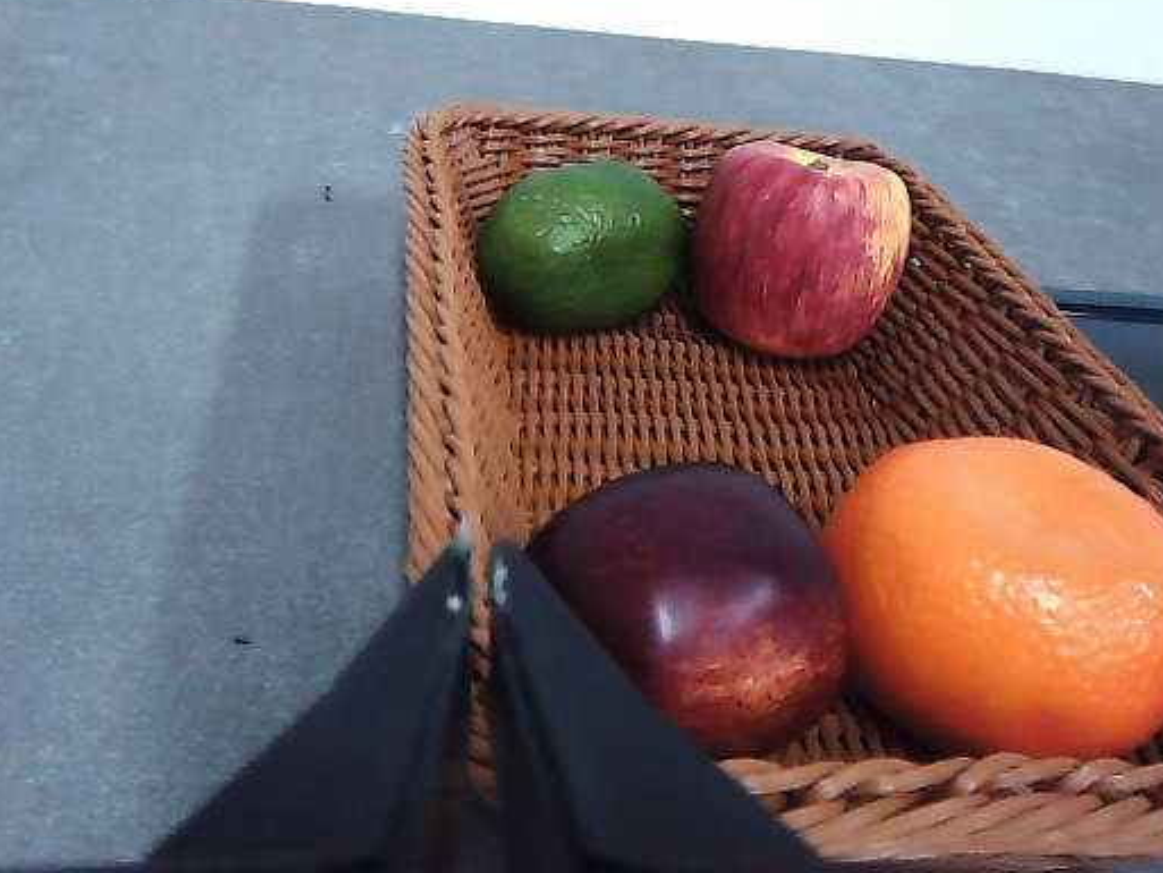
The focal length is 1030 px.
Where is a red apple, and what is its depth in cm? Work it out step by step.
Pixel: (801, 236)
Edges: (694, 231), (900, 274)
Apparent size = √((900 - 694)² + (274 - 231)²) = 210 px
Physical size ≈ 6.8 cm
Distance from the camera = focal length × physical size / apparent size = 1030 × 6.8 / 210 = 33.4 cm
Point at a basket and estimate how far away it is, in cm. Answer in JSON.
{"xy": [522, 418], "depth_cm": 32.3}
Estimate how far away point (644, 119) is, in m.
0.405
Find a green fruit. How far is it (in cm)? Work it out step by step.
Pixel: (583, 239)
Edges: (479, 246), (683, 246)
Apparent size = 683 - 479 = 204 px
Physical size ≈ 7.1 cm
Distance from the camera = focal length × physical size / apparent size = 1030 × 7.1 / 204 = 35.8 cm
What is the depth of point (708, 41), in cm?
74.1
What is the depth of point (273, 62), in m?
0.600
